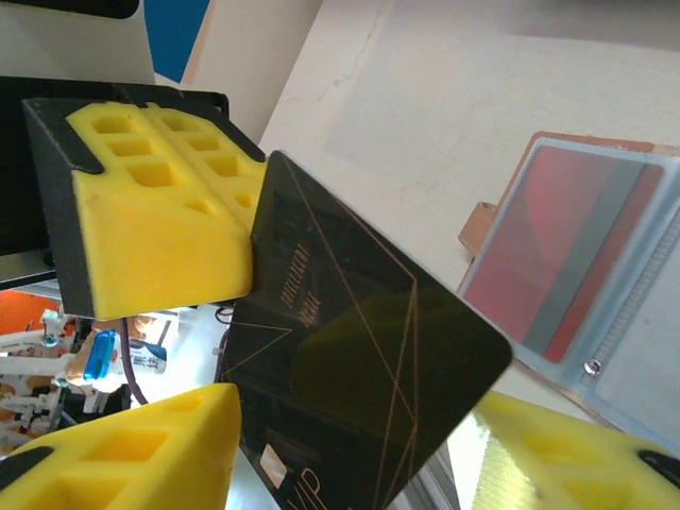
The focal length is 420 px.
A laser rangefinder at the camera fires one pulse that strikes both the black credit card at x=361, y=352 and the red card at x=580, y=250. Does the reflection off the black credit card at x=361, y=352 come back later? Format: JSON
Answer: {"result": "no"}
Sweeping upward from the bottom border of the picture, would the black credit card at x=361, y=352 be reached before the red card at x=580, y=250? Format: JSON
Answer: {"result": "yes"}
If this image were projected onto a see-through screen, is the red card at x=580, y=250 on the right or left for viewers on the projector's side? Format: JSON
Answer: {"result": "right"}
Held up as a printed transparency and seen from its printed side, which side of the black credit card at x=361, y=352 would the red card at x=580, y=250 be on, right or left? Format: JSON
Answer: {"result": "right"}
